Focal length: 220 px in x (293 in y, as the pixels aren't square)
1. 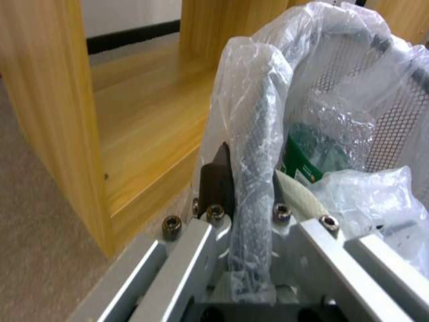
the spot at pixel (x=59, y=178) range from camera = 450 mm
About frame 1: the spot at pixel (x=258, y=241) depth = 92 mm
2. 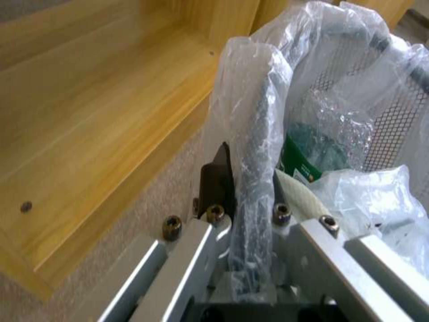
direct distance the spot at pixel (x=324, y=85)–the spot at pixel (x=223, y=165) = 101 mm
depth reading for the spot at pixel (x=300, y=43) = 119 mm
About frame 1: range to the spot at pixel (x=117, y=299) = 66 mm
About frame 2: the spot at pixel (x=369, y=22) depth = 133 mm
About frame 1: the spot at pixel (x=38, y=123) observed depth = 394 mm
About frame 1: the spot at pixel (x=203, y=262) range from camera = 81 mm
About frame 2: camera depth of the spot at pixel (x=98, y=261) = 400 mm
